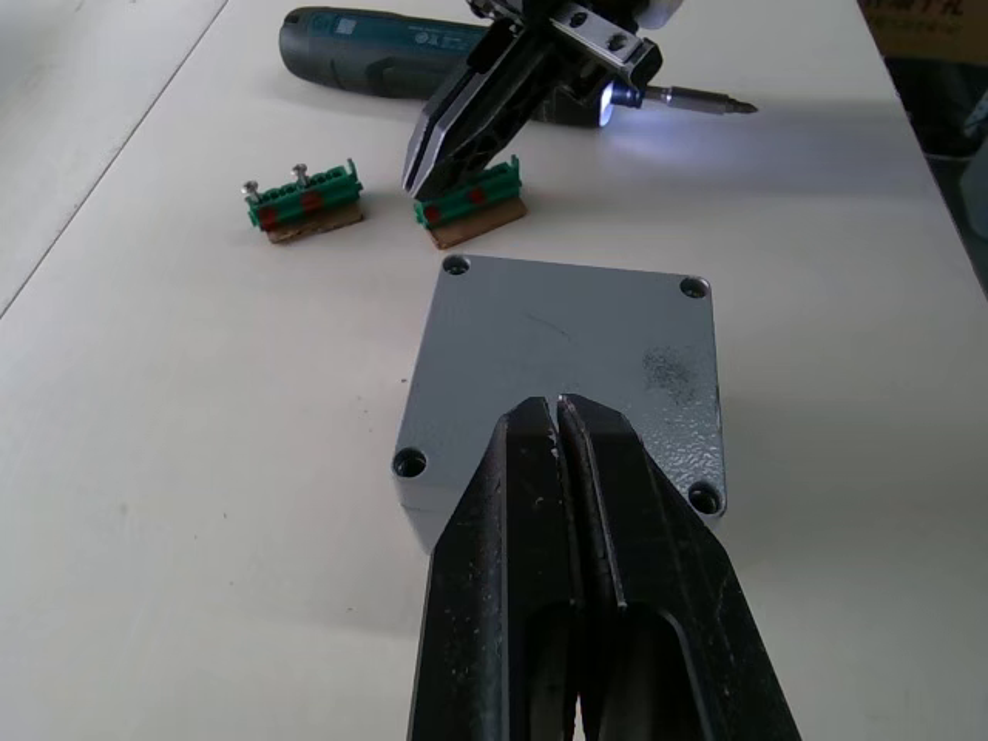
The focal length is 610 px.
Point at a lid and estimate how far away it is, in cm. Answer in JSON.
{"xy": [562, 362], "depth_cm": 15.6}
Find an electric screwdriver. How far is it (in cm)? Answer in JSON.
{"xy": [395, 34], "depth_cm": 29.1}
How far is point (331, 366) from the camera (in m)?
0.225
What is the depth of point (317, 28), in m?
0.303
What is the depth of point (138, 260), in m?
0.258
